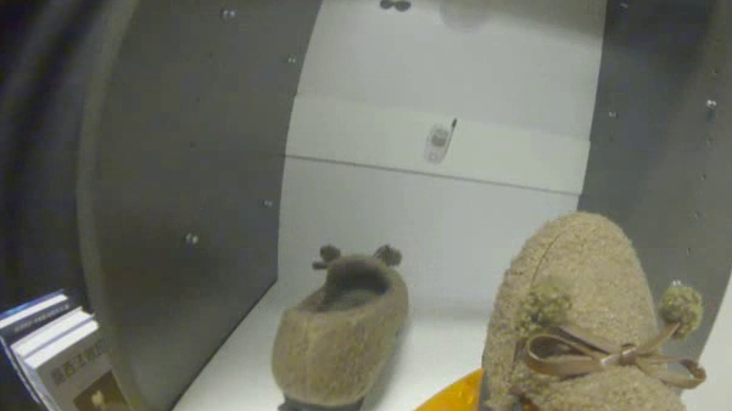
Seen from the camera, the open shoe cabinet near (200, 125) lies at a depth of 23.3 cm.
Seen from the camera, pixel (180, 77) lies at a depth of 19.2 cm.
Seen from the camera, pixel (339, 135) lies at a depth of 44.8 cm.
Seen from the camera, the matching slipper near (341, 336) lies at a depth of 21.1 cm.
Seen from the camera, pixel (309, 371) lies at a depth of 20.5 cm.
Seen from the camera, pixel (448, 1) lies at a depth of 41.8 cm.
